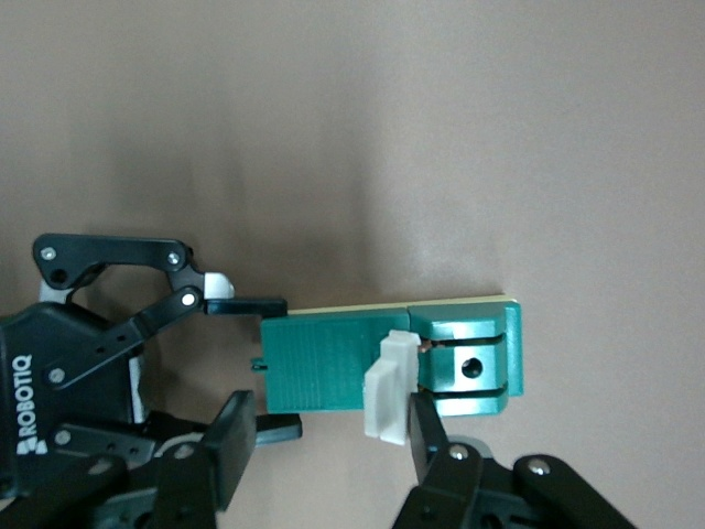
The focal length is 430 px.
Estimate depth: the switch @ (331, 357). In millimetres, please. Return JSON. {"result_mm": 191}
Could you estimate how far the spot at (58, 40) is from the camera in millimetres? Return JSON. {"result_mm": 216}
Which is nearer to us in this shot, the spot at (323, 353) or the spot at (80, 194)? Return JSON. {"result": "spot at (323, 353)"}
